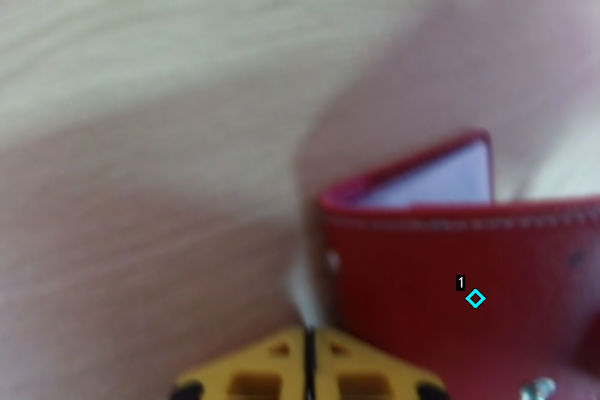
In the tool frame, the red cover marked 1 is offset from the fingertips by three centimetres right, three centimetres up and one centimetre back.
